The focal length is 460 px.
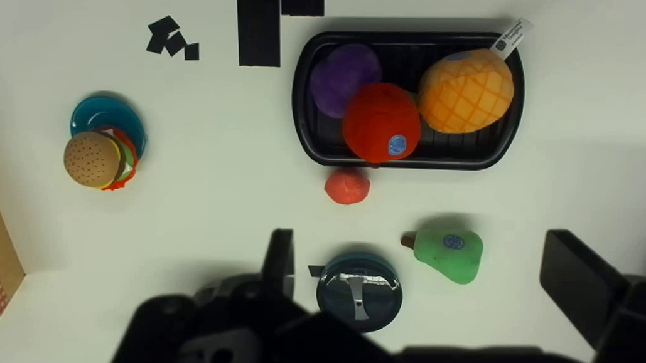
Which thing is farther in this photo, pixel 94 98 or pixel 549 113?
pixel 94 98

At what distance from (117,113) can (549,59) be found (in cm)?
52.0

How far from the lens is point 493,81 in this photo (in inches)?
17.88

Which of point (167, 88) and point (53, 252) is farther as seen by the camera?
point (53, 252)

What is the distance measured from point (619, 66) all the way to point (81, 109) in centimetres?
64.2

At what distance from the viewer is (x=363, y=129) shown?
0.46 metres

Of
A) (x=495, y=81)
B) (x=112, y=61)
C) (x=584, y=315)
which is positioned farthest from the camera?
(x=112, y=61)

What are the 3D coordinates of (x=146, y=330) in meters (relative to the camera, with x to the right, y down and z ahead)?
(-0.038, 0.033, 0.100)

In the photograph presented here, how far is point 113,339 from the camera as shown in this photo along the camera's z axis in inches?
27.89

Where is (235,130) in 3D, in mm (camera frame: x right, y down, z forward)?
(-109, -64, 578)

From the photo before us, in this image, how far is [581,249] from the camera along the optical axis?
0.453ft

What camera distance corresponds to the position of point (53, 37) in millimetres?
563

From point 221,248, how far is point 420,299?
11.17 inches

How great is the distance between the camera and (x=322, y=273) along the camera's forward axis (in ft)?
2.00

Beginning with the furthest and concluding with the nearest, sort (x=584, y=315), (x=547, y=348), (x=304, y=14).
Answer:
(x=547, y=348) → (x=304, y=14) → (x=584, y=315)

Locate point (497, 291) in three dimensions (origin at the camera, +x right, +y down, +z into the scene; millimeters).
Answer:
(235, 149, 618)

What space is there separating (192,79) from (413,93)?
266mm

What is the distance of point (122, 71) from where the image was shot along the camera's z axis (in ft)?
1.87

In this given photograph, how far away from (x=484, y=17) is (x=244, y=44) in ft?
0.89

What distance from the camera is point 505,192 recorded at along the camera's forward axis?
56.8cm

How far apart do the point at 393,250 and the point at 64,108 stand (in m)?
0.46

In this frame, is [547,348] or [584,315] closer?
[584,315]

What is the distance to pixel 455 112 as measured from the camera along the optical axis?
0.47 m
